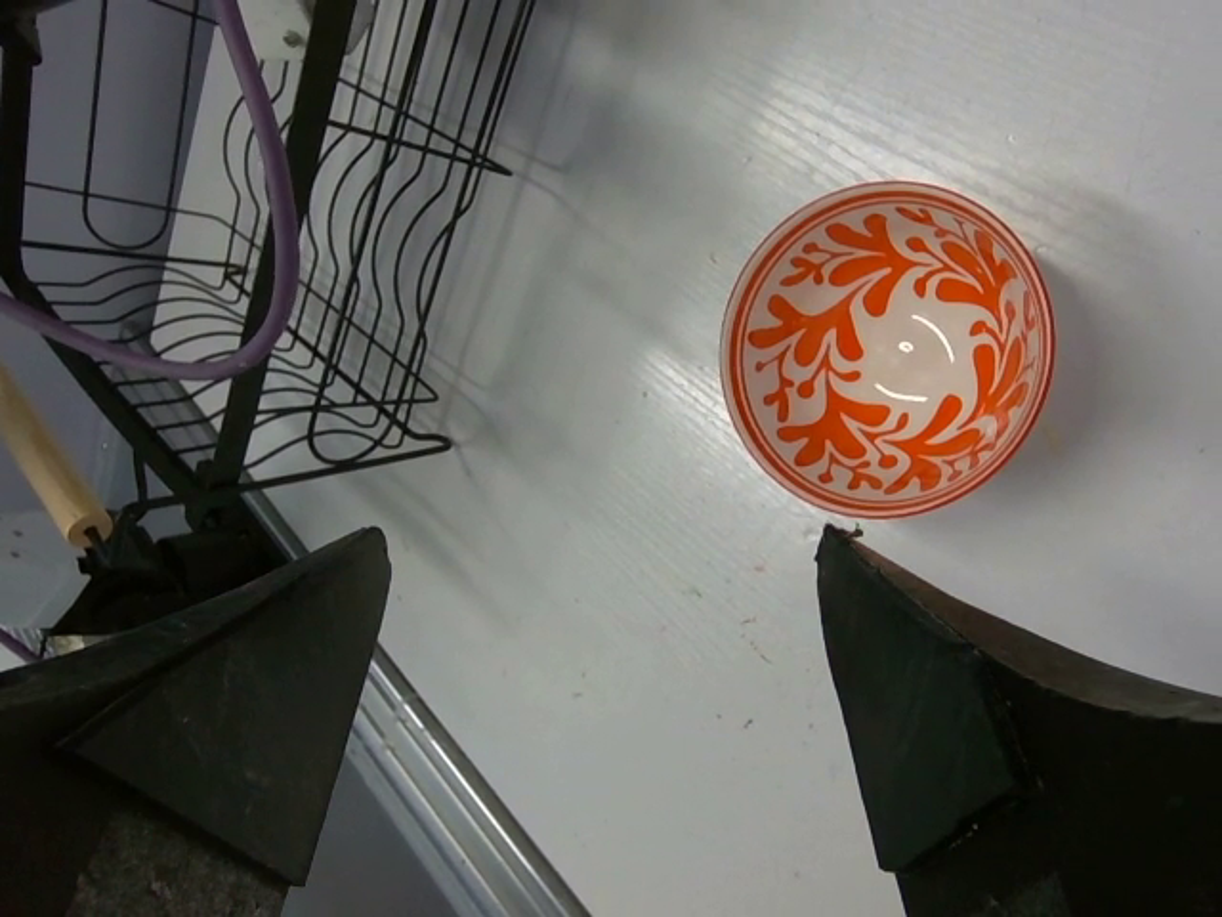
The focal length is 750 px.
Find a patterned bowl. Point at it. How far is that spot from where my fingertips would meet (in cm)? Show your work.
Where the fingertips would meet: pixel (599, 548), depth: about 14.9 cm
Patterned bowl: pixel (888, 342), depth: about 29.8 cm
Forward = object depth - fingertip depth = 29.8 - 14.9 = 14.9 cm
Right of the fingertips: about 11.0 cm
Down from the fingertips: about -6.3 cm
Total distance = sqrt(forward^2 + right^2 + down^2) = sqrt(14.9^2 + 11.0^2 + (-6.3)^2) = 19.6 cm
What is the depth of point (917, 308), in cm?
28.9
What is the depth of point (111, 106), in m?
0.609
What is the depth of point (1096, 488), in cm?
27.2
